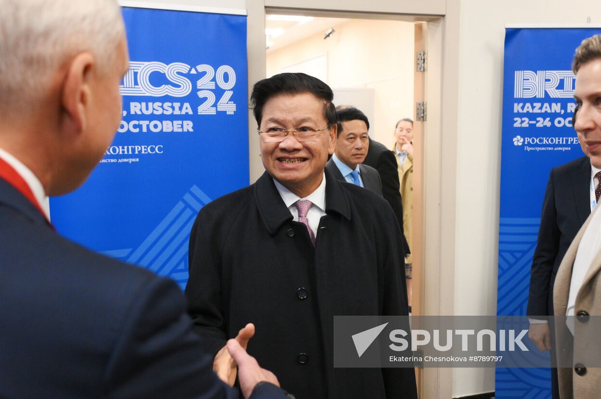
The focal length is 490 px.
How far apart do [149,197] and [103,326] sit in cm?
206

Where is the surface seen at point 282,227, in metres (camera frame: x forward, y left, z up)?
(1.56, 0.06, -0.09)

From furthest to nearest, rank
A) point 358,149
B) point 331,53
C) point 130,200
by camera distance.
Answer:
point 331,53
point 358,149
point 130,200

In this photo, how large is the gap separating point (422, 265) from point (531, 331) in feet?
3.22

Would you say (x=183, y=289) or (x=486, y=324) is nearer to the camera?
(x=183, y=289)

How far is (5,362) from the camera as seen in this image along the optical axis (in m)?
0.45

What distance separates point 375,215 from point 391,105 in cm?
563

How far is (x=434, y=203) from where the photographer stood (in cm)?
307

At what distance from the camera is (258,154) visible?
268 cm

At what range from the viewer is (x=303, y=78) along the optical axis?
5.52 ft

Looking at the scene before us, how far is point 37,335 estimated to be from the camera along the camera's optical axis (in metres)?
0.45

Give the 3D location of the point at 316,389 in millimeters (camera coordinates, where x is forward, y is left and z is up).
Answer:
(1505, -48, -585)

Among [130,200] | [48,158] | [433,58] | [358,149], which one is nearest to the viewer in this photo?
[48,158]

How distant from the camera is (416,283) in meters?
3.30

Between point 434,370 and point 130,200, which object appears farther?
point 434,370

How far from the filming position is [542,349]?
7.24 ft

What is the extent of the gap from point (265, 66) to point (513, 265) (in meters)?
1.92

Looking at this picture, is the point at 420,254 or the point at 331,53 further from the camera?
the point at 331,53

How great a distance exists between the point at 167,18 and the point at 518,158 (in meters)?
2.15

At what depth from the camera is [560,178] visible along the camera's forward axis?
95.4 inches

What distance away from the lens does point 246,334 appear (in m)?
1.04

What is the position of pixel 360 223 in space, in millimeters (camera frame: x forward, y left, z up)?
(1640, -203, -81)

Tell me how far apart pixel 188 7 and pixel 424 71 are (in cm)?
154
